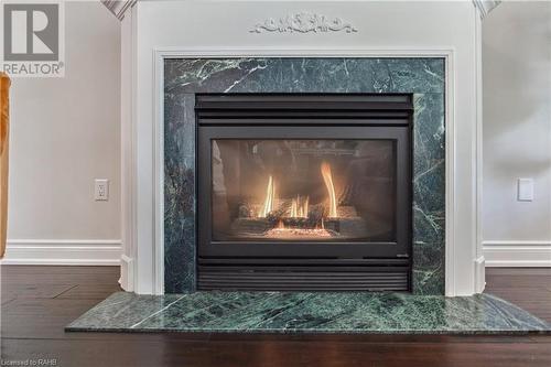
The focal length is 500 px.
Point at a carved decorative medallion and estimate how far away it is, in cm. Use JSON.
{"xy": [303, 24], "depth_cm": 207.8}
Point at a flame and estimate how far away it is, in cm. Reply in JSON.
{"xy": [330, 190], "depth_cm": 216.6}
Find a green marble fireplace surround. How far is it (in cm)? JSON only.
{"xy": [305, 82], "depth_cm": 208.0}
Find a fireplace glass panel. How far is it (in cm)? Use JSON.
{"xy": [303, 190], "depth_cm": 216.4}
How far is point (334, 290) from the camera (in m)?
2.110
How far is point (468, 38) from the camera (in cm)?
207.2
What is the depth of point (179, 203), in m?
2.088
